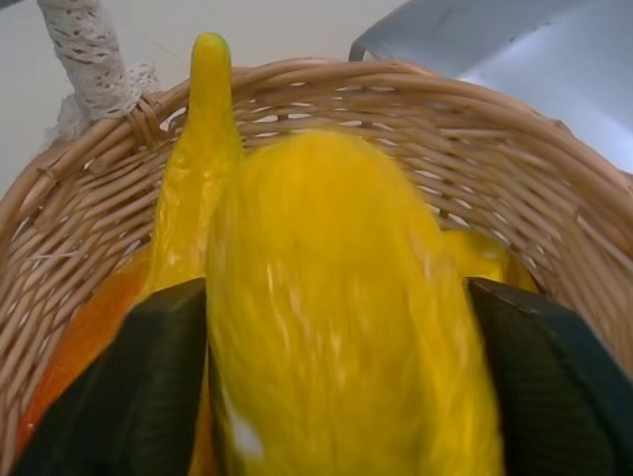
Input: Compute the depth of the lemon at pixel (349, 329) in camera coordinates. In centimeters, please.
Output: Approximately 7.2 centimeters.
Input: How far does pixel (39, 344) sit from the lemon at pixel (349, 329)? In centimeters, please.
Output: Best guess: 13.4 centimeters.
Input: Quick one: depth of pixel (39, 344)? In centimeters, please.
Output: It's roughly 16.5 centimeters from the lens.
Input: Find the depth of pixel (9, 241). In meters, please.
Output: Roughly 0.158 meters.
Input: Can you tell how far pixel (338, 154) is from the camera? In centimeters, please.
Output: I'd estimate 9.1 centimeters.
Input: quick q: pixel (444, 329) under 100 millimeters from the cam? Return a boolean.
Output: True
